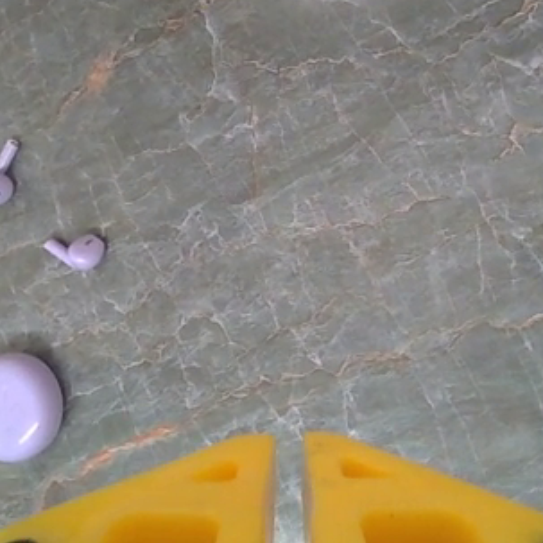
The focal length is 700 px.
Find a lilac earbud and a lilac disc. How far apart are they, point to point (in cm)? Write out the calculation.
Lilac earbud: at (83, 255), depth ≈ 32.0 cm
Lilac disc: at (15, 404), depth ≈ 31.7 cm
Offset across the image ≈ 7.4 cm
Depth offset = 32.0 - 31.7 = 0.3 cm
Straight-line distance = √(offset across the image² + depth offset²) = √(7.4² + 0.3²) = 7.4 cm
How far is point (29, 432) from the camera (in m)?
0.314
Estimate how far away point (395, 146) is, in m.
0.284
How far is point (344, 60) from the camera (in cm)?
29.4
